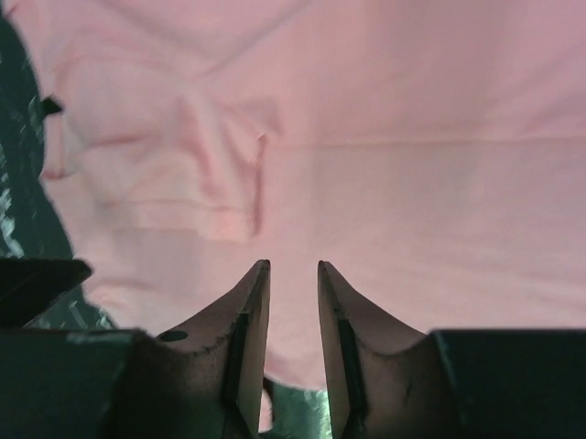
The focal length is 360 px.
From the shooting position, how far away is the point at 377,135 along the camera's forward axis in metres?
0.211

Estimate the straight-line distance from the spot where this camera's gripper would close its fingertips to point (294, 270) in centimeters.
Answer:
11.4

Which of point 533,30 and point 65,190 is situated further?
point 65,190

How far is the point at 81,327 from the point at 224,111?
1.067ft

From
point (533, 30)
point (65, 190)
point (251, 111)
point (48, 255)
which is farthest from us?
point (48, 255)

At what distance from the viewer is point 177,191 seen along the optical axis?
0.288 m

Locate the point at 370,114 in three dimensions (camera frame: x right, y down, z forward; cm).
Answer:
(4.3, -6.3, 20.9)

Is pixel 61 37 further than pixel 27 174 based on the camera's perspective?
No

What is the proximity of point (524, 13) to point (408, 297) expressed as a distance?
6.48 inches

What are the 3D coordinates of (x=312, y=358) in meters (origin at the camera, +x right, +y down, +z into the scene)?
(0.012, 0.106, 0.279)

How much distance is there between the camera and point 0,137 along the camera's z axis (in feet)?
1.207

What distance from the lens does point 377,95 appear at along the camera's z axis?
204mm

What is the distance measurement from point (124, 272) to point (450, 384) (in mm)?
360

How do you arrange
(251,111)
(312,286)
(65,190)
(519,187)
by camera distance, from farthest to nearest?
(65,190) > (312,286) > (251,111) > (519,187)

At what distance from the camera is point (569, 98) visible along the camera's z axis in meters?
0.169

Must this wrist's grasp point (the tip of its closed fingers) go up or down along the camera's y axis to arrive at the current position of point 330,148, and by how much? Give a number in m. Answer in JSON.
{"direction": "up", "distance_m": 0.066}

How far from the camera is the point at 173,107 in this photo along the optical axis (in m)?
0.264

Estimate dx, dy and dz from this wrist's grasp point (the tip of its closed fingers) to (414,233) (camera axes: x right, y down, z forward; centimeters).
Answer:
(7.3, -1.3, 6.9)

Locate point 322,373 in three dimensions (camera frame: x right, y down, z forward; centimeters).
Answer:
(2.0, 11.7, 27.9)

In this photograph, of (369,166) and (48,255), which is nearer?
(369,166)

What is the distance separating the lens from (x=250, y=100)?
23.7cm

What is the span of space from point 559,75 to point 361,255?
14.1 centimetres

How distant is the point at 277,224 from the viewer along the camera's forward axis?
0.844ft

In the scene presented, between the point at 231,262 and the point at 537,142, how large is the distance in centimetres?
21.6

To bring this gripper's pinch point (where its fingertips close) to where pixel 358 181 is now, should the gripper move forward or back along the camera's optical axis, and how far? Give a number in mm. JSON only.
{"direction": "forward", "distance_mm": 74}

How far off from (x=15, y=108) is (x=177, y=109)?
206 mm

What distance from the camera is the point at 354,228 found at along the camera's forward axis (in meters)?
0.233
